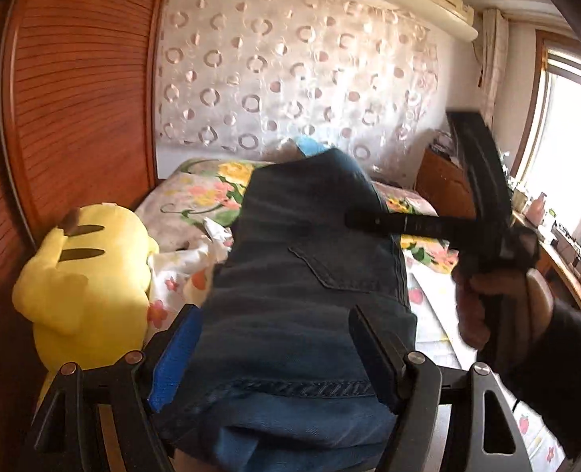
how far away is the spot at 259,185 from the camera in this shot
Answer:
23 centimetres
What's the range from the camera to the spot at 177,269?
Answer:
44 centimetres
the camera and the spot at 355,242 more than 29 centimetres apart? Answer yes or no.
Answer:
no
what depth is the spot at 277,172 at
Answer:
24 centimetres
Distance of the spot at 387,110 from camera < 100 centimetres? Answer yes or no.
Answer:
no
